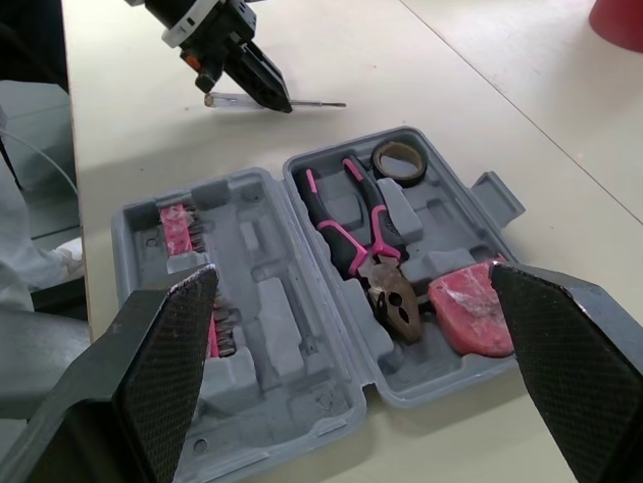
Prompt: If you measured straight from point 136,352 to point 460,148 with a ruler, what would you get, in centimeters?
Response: 33.4 centimeters.

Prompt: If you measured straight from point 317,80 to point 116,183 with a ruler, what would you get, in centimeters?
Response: 21.8 centimeters.

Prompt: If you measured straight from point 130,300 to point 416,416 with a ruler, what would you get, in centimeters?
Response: 18.9 centimeters.

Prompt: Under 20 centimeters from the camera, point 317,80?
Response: No.

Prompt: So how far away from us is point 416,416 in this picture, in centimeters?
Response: 21.7 centimeters.

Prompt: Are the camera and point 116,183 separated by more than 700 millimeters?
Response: No.

